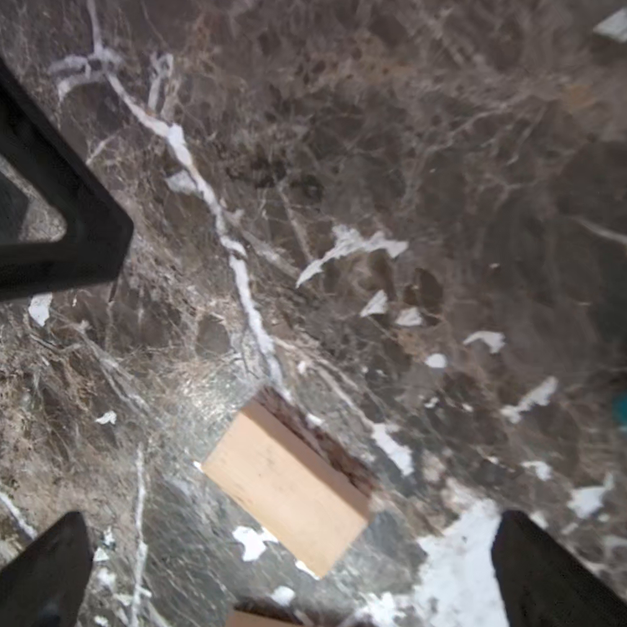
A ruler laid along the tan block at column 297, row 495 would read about six centimetres.
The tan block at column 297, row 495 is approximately three centimetres in width.
